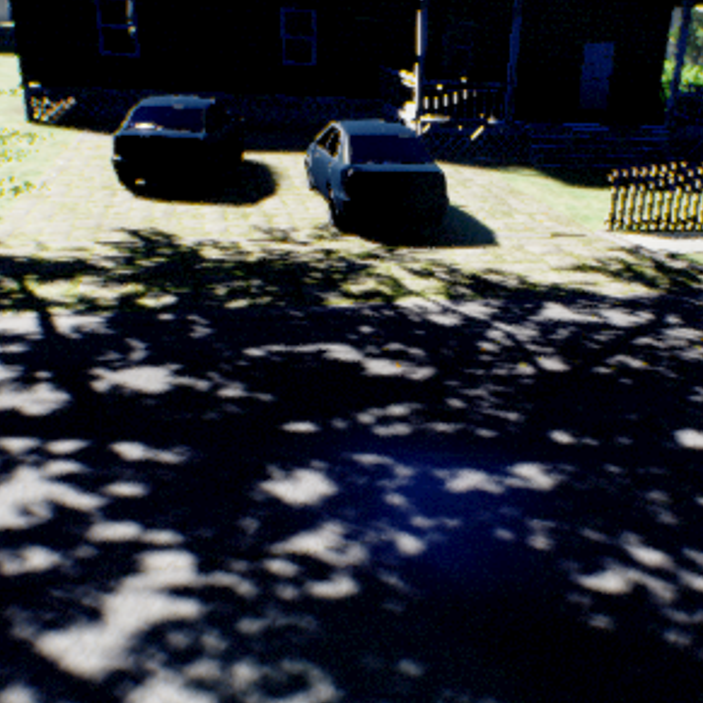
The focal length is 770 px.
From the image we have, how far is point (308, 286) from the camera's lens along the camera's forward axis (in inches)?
410

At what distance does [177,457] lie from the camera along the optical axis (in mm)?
6524

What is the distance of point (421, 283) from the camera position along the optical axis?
1061 cm

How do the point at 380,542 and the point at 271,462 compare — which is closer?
the point at 380,542

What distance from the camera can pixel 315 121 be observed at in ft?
88.0

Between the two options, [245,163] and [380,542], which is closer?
[380,542]

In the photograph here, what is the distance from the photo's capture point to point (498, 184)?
58.1 feet

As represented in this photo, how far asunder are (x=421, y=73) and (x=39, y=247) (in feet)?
37.0

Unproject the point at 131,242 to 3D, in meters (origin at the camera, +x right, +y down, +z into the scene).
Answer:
(-3.26, -1.68, 12.33)

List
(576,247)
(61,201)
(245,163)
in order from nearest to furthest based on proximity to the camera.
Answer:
(576,247)
(61,201)
(245,163)

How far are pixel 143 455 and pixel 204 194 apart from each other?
997 centimetres

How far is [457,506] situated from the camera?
5.87m

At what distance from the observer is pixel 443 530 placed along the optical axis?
5.60 metres

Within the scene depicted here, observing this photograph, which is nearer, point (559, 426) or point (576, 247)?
point (559, 426)

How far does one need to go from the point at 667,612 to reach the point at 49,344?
21.9ft

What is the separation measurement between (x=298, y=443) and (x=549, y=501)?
85.8 inches

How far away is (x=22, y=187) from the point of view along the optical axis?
51.5 feet

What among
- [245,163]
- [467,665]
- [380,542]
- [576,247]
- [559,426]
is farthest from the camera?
[245,163]

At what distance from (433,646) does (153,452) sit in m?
3.03

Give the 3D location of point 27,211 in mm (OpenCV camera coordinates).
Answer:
(-5377, -2404, 13955)

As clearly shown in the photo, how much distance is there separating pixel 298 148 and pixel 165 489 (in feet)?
54.5

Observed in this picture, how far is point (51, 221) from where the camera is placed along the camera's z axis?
13404 millimetres

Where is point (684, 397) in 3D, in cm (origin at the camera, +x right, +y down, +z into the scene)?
(342, 47, 753)
